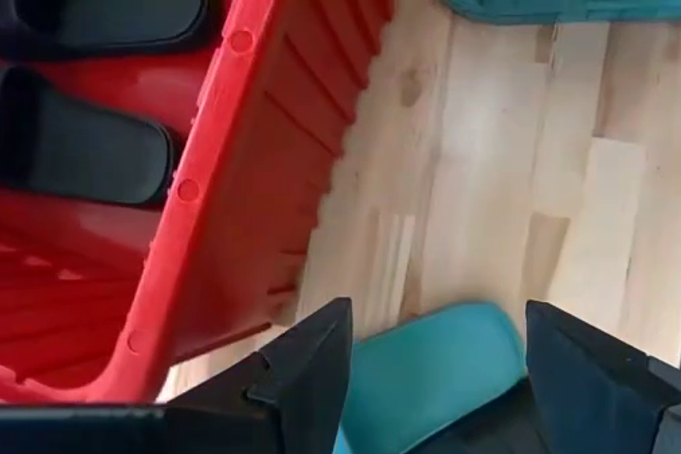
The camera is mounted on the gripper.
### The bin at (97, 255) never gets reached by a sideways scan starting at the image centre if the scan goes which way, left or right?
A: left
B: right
B

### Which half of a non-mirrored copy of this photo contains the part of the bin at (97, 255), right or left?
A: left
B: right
A

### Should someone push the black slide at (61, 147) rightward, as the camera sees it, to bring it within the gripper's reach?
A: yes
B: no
A

